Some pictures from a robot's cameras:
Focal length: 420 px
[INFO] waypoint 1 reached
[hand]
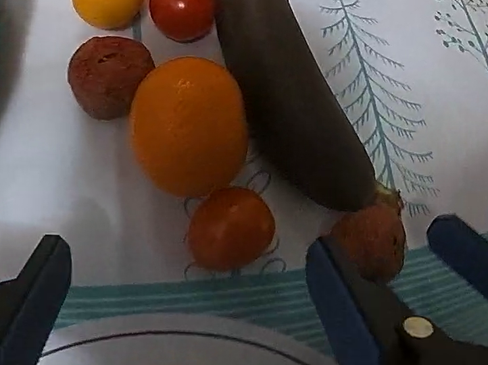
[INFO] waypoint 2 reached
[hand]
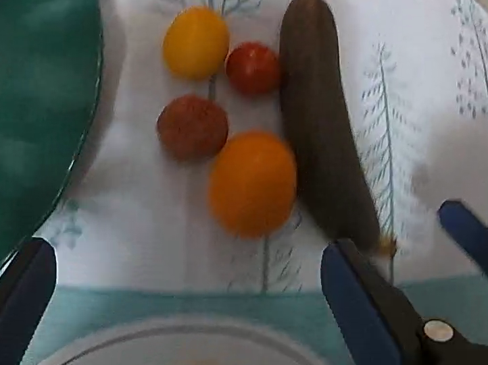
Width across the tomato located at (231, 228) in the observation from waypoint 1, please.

0.030 m

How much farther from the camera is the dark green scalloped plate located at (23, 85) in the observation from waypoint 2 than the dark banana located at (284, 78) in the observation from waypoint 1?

0.038 m

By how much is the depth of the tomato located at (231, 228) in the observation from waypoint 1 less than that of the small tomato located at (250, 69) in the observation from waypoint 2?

0.064 m

